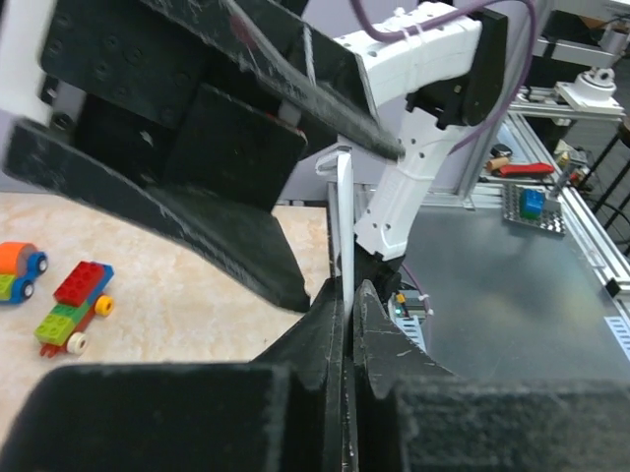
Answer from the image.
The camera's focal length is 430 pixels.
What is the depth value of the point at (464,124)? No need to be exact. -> 0.45 meters
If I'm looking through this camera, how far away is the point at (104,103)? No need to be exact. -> 0.15 meters
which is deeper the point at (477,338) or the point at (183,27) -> the point at (477,338)
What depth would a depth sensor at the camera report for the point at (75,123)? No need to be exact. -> 0.15 meters
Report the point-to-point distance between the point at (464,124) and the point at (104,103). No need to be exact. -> 0.39 meters
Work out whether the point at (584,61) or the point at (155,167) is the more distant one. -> the point at (584,61)
